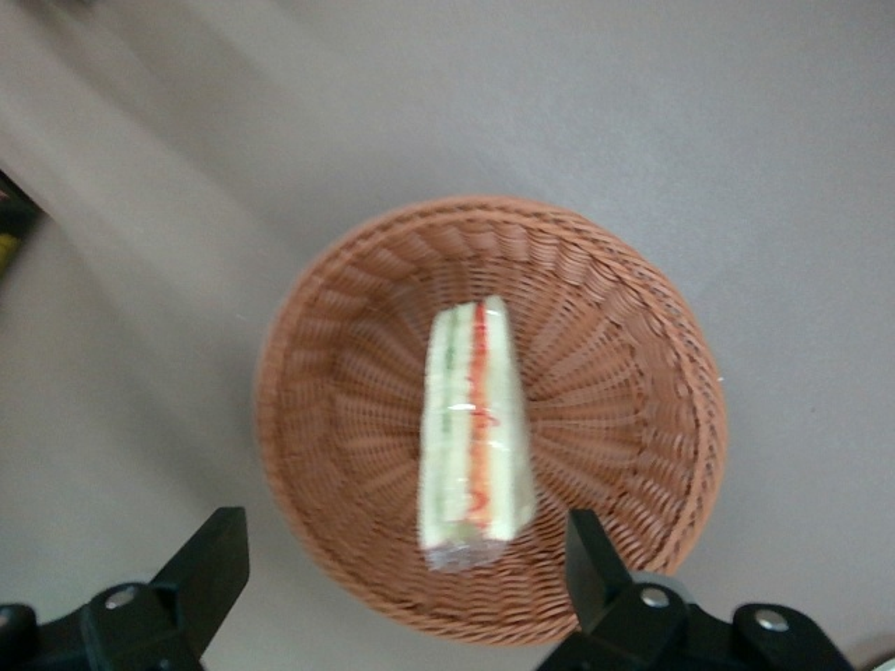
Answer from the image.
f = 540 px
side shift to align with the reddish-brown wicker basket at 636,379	Right: 13.4 centimeters.
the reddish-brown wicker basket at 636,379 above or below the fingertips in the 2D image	Above.
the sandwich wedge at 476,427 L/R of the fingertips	Right.
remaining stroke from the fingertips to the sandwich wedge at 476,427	12.5 centimeters.
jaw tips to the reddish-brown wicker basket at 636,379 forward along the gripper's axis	19.1 centimeters.
